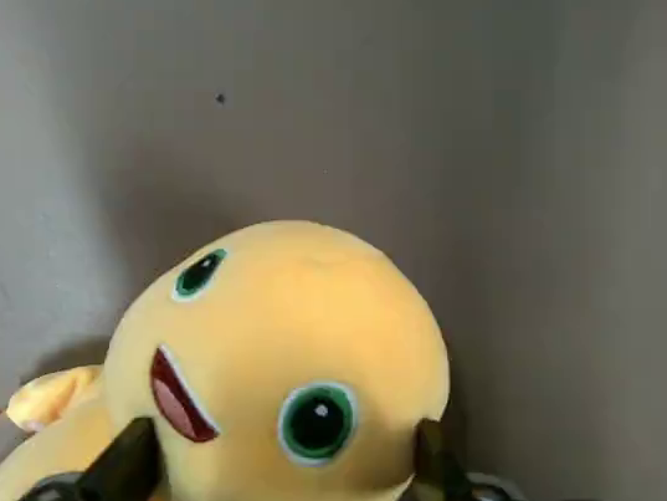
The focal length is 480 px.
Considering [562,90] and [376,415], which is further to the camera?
[562,90]

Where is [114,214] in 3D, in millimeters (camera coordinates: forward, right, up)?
(206, -95, 16)

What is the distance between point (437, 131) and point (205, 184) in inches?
4.11

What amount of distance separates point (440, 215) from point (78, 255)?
164mm

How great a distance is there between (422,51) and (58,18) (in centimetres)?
14.5

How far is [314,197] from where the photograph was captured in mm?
216

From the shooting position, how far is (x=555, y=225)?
0.777 ft

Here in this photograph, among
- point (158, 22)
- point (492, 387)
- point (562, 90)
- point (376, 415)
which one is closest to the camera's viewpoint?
point (376, 415)

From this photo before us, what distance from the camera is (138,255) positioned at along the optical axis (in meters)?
0.212

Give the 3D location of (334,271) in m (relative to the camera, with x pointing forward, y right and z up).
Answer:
(0.133, 0.000, -0.006)

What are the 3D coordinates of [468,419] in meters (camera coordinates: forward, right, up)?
(0.259, 0.073, -0.092)

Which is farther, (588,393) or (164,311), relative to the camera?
(588,393)

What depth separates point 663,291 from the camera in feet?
0.836

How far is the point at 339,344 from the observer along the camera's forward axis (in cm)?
12.4

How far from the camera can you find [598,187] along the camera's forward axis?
0.235m

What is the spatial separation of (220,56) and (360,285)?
121mm

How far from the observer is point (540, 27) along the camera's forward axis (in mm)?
212

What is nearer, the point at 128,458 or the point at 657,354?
the point at 128,458

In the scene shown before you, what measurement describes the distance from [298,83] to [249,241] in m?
0.095

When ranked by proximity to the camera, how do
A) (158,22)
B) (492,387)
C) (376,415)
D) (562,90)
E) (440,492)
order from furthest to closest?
1. (492,387)
2. (562,90)
3. (158,22)
4. (376,415)
5. (440,492)

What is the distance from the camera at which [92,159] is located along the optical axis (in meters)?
0.199

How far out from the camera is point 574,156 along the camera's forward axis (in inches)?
9.01

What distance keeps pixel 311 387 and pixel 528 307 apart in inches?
6.44
